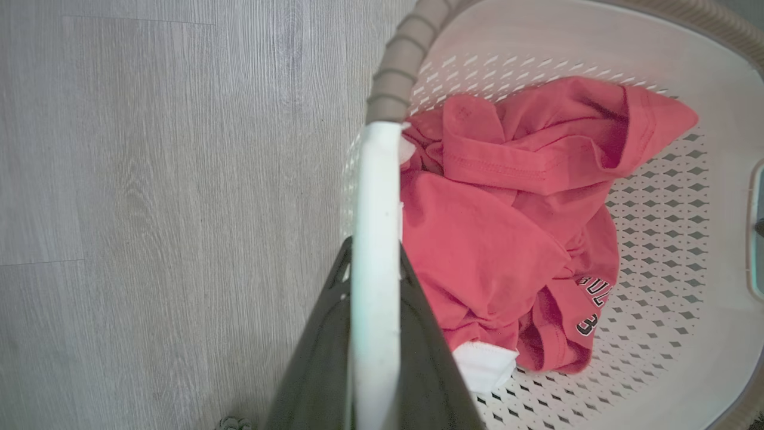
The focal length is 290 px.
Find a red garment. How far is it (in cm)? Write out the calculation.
Position in the image: (518, 162)
Endpoints: (496, 344), (562, 79)
Apparent size = √((562 - 496)² + (344 - 79)²) = 273 px
True size ≈ 17.1 cm
Distance = focal length · true size / apparent size = 290 · 17.1 / 273 = 18.2 cm
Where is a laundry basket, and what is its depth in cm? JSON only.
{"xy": [672, 377], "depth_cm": 18.1}
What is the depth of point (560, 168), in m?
0.179
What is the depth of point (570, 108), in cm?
17.3
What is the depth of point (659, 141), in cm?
16.3
